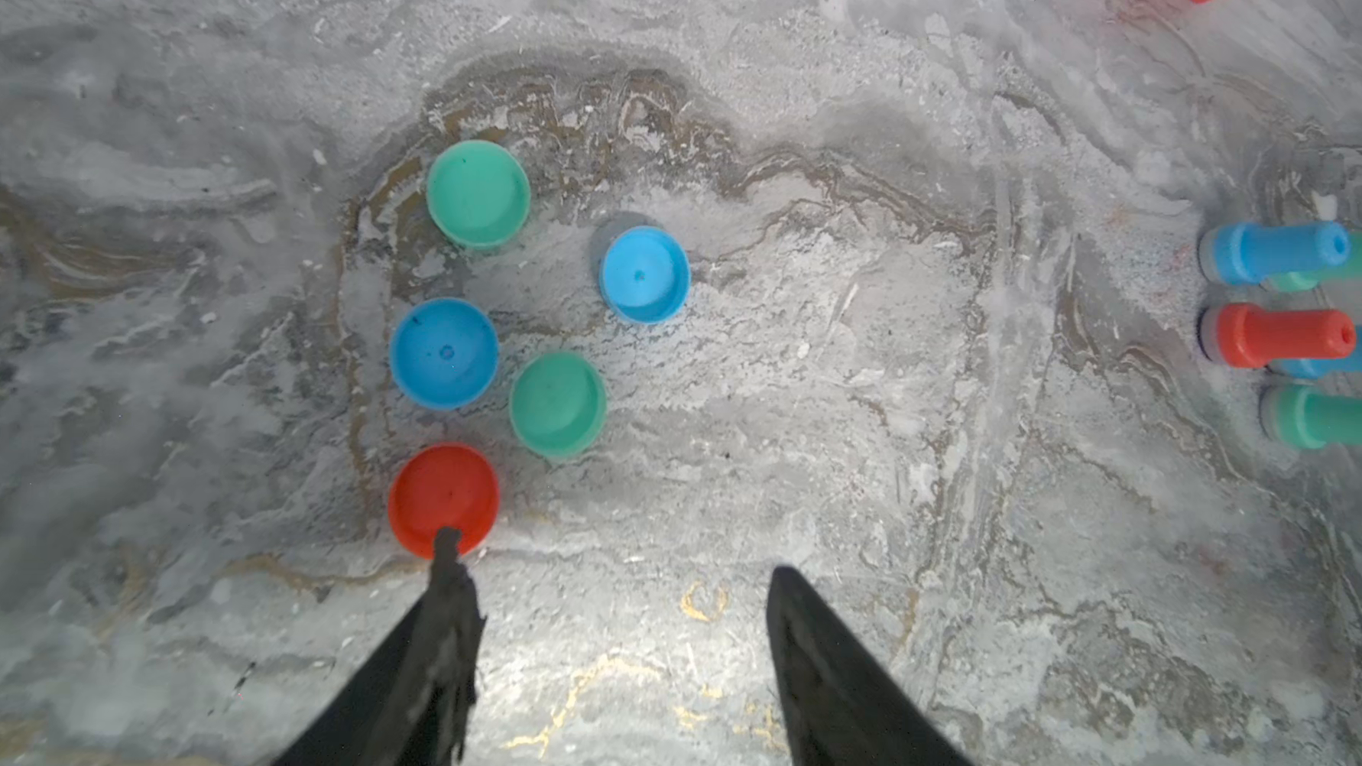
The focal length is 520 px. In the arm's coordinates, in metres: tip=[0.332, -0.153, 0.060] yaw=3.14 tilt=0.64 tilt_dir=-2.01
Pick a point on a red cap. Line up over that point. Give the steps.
Red cap: pixel (442, 498)
Spot straight below the gripper: (567, 520)
Offset right in the picture ≈ -0.033 m
Offset up in the picture ≈ 0.008 m
Picture right, in the arm's axes = (cos(yaw), sin(yaw)) = (cos(3.14), sin(3.14)) = (-1.000, 0.002)
Picture up, in the arm's axes = (-sin(yaw), cos(yaw)) = (-0.002, -1.000)
Move = offset right * picture right + offset up * picture up = -0.033 * (-1.000, 0.002) + 0.008 * (-0.002, -1.000) = (0.033, -0.008) m
Goal = tip + move = (0.332, -0.153) + (0.033, -0.008) = (0.365, -0.161) m
Length of the move = sqrt(0.033^2 + (-0.008)^2) = 0.034 m
Lined up before the move (within 0.02 m)? 0.034 >= 0.02, so no
